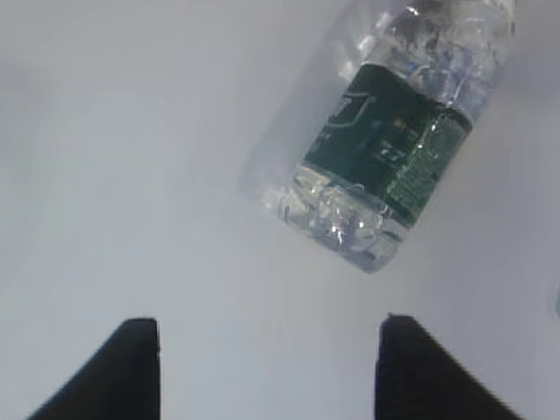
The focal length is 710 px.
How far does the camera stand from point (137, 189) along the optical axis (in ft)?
1.200

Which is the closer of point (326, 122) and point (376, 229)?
point (376, 229)

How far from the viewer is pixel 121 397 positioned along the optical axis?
0.091m

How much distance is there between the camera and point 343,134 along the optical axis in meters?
0.319

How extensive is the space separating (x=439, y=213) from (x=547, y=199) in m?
0.055

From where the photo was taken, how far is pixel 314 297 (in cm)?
36.7

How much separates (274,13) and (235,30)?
22 millimetres

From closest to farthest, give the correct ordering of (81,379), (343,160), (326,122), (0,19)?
(81,379) → (343,160) → (326,122) → (0,19)

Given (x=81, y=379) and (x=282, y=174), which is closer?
(x=81, y=379)

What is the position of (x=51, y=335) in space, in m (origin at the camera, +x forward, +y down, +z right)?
(0.365, 0.065, -0.118)

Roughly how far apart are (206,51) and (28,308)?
0.162 meters

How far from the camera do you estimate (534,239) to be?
37.0cm

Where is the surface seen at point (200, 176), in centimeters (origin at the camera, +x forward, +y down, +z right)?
(36.6, -1.8, -4.1)

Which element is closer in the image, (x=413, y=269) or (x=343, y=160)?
(x=343, y=160)

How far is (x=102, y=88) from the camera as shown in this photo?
365 mm

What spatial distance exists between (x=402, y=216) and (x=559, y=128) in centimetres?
11.3

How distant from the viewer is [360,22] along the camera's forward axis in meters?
0.368

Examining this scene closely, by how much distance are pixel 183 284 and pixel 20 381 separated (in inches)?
3.81

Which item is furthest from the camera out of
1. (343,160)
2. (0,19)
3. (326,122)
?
(0,19)

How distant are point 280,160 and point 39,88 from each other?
5.17 inches

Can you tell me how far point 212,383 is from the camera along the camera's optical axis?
0.366 m

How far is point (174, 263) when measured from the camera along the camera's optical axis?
1.201 feet

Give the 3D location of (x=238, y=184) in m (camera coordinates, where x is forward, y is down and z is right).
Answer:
(0.367, -0.013, -0.022)
